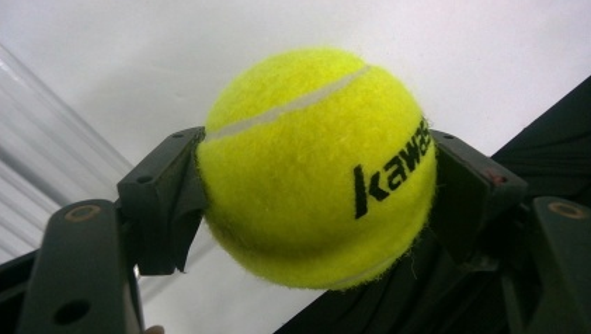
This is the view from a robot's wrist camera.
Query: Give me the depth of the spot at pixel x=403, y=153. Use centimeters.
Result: Its depth is about 7.8 cm.
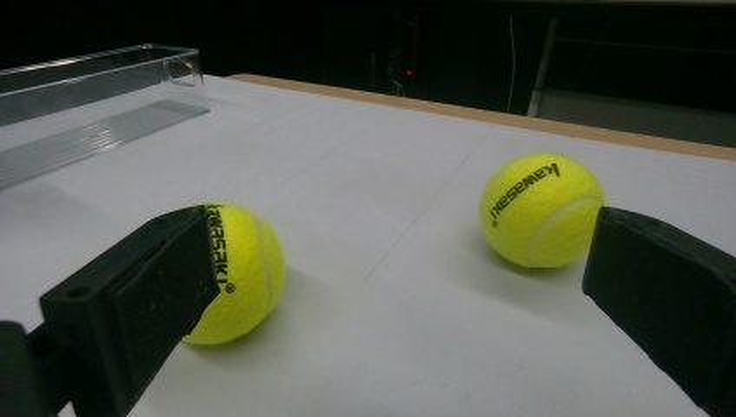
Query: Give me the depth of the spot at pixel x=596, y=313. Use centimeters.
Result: Its depth is about 19.8 cm.
